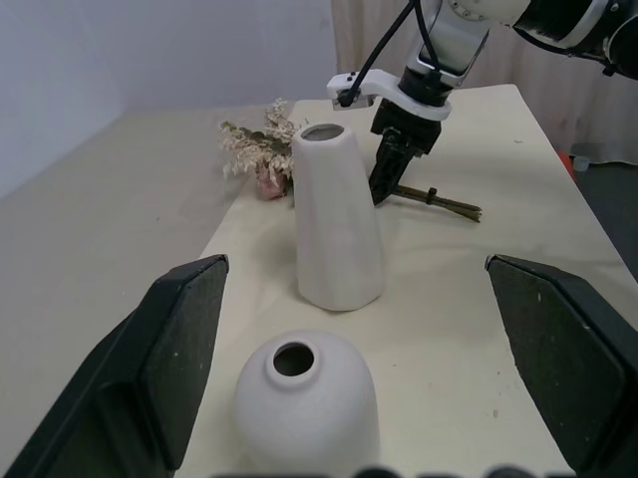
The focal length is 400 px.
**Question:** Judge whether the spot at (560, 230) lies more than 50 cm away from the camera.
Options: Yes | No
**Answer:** No

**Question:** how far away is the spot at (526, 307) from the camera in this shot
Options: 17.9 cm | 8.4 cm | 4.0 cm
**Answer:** 8.4 cm

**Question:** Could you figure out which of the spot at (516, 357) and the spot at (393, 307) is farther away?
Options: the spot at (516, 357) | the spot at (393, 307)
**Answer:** the spot at (393, 307)

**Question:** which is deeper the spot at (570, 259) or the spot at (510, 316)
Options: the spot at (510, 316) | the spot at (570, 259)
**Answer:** the spot at (570, 259)

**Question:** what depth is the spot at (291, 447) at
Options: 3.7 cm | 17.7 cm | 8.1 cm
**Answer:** 17.7 cm

